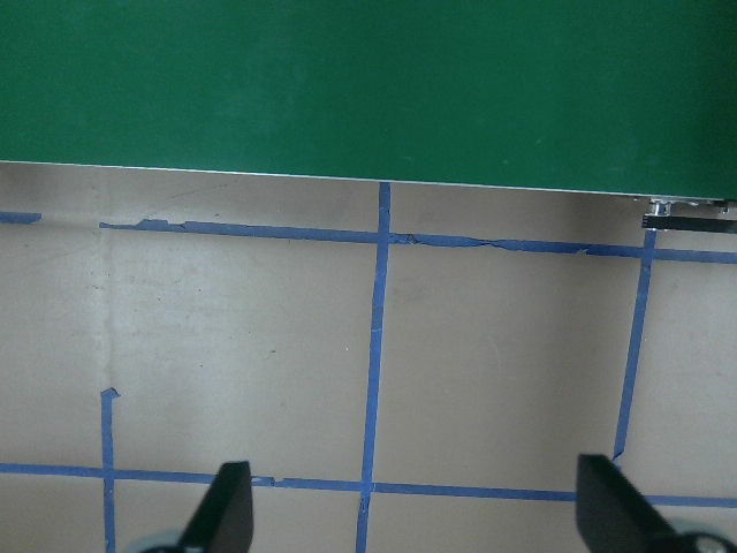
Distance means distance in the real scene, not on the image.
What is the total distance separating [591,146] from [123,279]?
40.9 centimetres

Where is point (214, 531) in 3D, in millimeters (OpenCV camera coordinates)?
(-34, 55, 113)

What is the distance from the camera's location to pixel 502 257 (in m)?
0.48

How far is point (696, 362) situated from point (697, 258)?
9.8cm

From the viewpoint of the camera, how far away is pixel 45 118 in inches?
15.22

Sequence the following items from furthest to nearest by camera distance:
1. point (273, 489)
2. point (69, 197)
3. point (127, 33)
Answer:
point (273, 489), point (69, 197), point (127, 33)

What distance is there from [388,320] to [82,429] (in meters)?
0.31

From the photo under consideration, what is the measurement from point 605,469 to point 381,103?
314 mm

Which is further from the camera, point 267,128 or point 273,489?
point 273,489

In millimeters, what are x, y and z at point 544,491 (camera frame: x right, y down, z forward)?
(166, 209, 516)

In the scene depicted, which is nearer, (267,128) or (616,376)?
(267,128)

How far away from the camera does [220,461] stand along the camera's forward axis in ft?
1.67

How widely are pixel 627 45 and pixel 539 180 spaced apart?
114 mm

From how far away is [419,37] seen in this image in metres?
0.38

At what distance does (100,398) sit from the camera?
1.634 ft

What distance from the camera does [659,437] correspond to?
509 millimetres

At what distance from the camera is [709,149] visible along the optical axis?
15.64 inches

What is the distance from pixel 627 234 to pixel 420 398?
239mm

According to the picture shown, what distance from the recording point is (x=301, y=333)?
490mm

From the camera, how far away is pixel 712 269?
484 millimetres

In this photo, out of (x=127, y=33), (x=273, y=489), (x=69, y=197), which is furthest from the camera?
(x=273, y=489)

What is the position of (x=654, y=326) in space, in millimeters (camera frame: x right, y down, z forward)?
(260, 47, 492)
